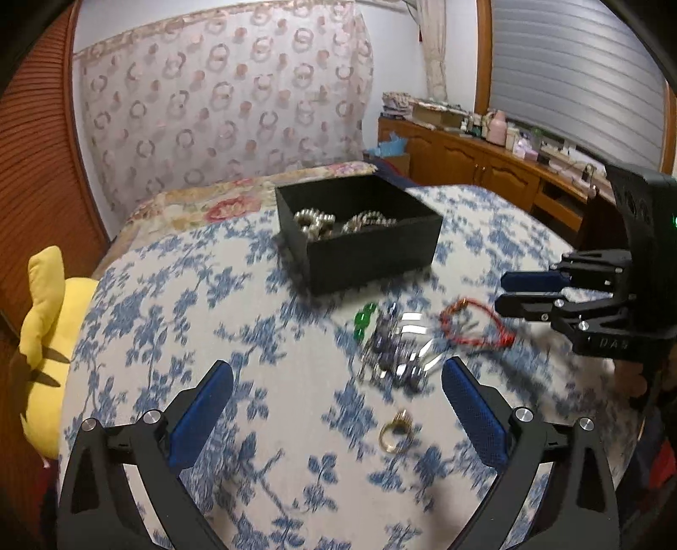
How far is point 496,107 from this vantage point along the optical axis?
1307 millimetres

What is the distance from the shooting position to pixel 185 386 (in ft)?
0.499

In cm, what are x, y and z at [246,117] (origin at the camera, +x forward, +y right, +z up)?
(153.9, -68.3, 125.9)

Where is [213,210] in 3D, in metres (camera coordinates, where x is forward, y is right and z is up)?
(1.003, -0.541, 0.334)

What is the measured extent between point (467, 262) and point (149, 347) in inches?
12.72

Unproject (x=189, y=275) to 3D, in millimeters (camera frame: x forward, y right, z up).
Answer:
(244, -157, 14)

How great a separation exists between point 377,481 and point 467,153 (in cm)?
169.6

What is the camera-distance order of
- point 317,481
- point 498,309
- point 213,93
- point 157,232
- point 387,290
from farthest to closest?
1. point 213,93
2. point 157,232
3. point 387,290
4. point 498,309
5. point 317,481

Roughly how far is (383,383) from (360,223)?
0.193m

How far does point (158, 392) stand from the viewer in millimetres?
145

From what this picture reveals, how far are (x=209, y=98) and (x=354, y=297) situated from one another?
1980 mm

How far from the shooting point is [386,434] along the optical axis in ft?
0.441

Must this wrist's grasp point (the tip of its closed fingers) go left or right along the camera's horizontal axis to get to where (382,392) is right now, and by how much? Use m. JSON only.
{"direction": "right", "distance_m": 0.028}

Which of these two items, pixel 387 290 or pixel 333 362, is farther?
pixel 387 290

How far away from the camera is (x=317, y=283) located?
209 mm

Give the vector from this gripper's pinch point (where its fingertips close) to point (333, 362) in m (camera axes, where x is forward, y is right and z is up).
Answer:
(0.043, -0.003, -0.016)

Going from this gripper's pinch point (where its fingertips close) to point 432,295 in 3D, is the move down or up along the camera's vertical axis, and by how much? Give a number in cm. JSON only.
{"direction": "up", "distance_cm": 2.8}

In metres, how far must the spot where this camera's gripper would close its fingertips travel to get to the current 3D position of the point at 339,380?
0.042

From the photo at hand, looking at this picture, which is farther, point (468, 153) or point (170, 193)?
point (468, 153)

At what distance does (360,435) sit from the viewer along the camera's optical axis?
0.135 meters

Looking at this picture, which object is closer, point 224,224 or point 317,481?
point 317,481

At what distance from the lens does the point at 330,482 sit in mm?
113

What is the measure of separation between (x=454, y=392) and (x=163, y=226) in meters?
1.124

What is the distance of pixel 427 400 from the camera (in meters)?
0.150

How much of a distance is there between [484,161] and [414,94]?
1.240 metres

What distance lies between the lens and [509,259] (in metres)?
0.268

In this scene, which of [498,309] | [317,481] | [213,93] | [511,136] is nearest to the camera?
[317,481]
